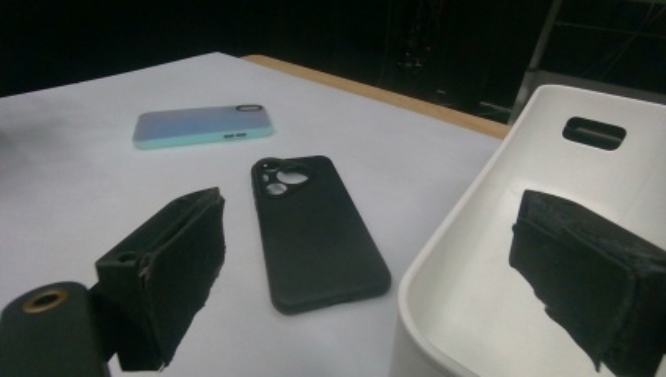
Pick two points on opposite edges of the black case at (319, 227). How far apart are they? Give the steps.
True span ≈ 7.5 cm
Edge pixels: (262, 239), (362, 219)
Span in the image = √((362 − 262)² + (239 − 219)²) = 102 px
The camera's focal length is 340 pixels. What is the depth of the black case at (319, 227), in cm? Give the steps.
Distance = focal length × true span ÷ span in the image = 340 × 7.5 ÷ 102 = 25.0 cm
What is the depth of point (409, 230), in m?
0.268
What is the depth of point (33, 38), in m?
0.889
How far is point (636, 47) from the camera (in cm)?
141.4
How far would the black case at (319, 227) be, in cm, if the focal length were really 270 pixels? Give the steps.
Distance = focal length × true span ÷ span in the image = 270 × 7.5 ÷ 102 = 19.9 cm
